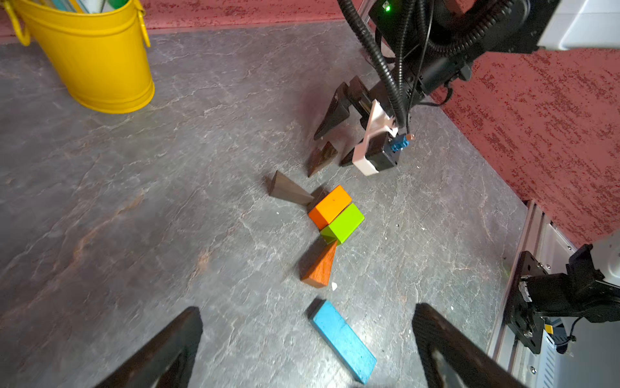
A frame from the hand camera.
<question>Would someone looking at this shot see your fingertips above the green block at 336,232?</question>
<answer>No</answer>
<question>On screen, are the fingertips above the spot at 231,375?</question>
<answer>Yes</answer>
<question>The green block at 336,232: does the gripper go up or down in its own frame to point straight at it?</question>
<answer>Down</answer>
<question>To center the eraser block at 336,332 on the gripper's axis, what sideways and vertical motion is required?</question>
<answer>3.5 cm to the right, 16.7 cm down</answer>
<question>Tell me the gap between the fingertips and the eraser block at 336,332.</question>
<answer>Roughly 19.8 cm</answer>
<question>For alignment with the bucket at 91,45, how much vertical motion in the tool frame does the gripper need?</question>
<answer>11.3 cm up</answer>
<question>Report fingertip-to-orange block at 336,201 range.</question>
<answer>Roughly 23.3 cm</answer>
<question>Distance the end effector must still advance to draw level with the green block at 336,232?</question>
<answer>Roughly 18.2 cm</answer>
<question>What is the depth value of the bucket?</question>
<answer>Roughly 21.4 cm</answer>
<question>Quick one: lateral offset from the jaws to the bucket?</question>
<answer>21.3 cm to the left</answer>
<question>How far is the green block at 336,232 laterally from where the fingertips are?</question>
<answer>4.0 cm to the right</answer>
